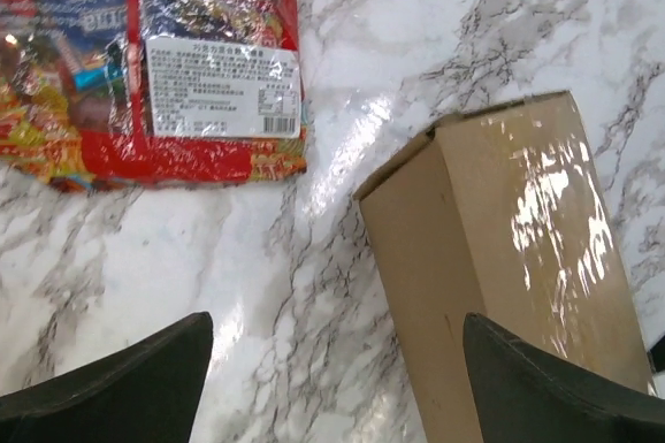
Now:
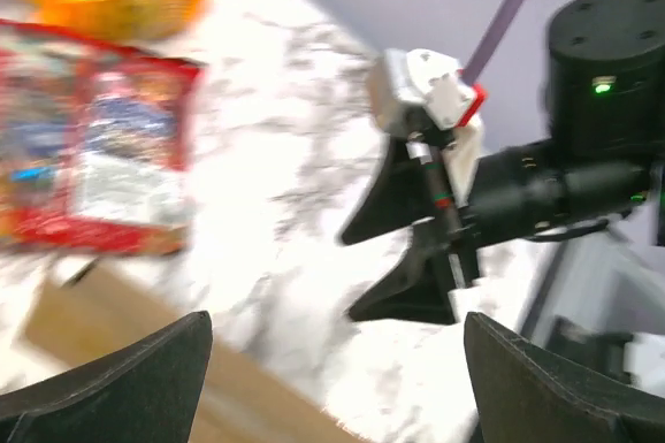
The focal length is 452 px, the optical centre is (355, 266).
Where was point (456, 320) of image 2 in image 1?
out of view
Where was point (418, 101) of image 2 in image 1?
out of view
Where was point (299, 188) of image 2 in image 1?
[462, 55]
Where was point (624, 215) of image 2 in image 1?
out of view
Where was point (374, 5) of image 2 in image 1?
out of view
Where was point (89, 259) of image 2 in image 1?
[185, 193]
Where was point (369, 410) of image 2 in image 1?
hidden
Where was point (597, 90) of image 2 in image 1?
out of view
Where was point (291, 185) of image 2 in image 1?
[449, 54]
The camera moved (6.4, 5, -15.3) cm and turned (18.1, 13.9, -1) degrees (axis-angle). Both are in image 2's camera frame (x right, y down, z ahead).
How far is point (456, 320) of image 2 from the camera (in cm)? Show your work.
Match in image 1: out of view, so can't triangulate
Depth by eye ≈ 31.6 cm
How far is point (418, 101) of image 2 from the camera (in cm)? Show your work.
Match in image 1: out of view, so can't triangulate
Depth by eye ≈ 21.2 cm
